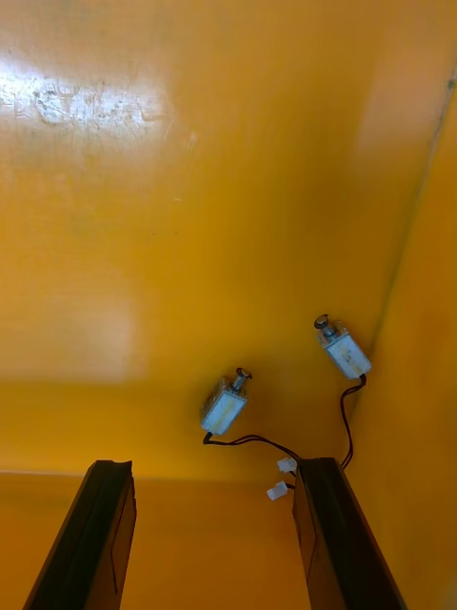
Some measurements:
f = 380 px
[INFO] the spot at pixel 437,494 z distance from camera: 112 mm
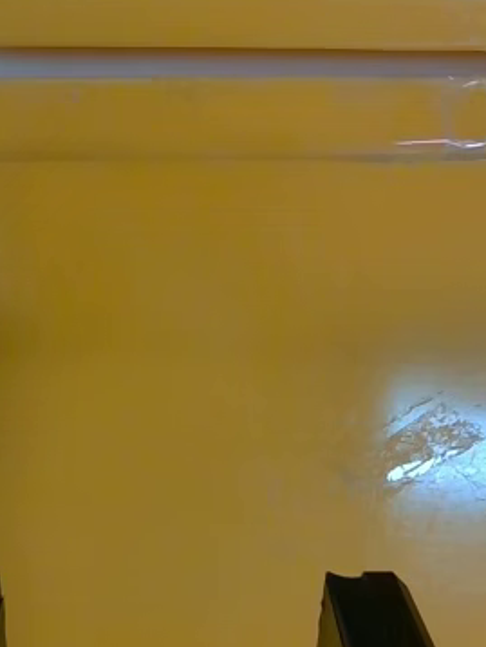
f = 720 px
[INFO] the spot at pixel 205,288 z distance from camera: 213 mm
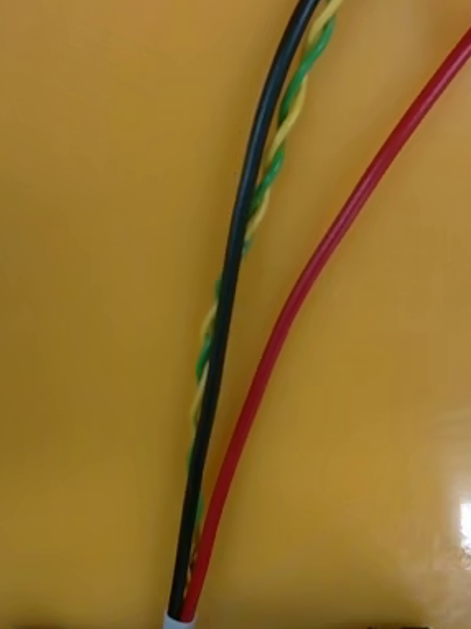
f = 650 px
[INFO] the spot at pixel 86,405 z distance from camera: 83 mm
